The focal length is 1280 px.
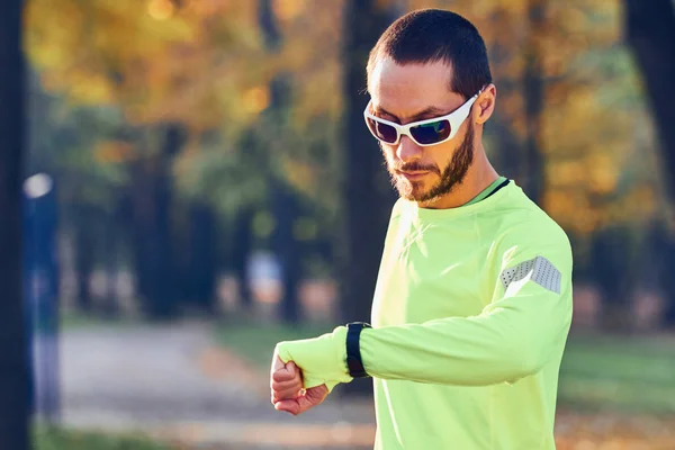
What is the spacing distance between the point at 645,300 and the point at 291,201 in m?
24.6

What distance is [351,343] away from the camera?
244cm

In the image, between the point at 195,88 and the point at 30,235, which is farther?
the point at 195,88

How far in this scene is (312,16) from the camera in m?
26.4

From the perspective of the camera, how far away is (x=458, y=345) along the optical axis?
2.37 meters

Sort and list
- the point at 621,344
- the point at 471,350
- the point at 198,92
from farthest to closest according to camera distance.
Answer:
the point at 621,344
the point at 198,92
the point at 471,350

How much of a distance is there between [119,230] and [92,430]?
107ft

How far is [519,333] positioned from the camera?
2363 mm

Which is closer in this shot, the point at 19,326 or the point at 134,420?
the point at 19,326

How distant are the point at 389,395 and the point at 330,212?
1212 inches

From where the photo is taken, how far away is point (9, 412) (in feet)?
29.7

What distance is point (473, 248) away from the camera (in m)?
2.68

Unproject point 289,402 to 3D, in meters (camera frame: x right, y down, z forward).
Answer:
(-0.10, 0.36, 2.61)

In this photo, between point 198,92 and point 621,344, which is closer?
point 198,92

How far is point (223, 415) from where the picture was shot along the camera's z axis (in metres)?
16.0

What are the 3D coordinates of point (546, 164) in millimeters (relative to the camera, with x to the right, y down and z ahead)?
(3985, -1149, 24359)

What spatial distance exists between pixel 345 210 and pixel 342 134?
1056mm

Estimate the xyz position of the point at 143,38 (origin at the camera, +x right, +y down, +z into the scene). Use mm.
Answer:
(-1955, -1876, 12852)

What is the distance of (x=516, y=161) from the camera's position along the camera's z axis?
2103 cm

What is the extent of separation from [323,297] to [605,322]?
22.6 meters

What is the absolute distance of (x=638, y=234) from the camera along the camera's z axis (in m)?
42.0

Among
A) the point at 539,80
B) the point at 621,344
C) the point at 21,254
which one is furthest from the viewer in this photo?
the point at 621,344

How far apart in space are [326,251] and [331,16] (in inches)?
863
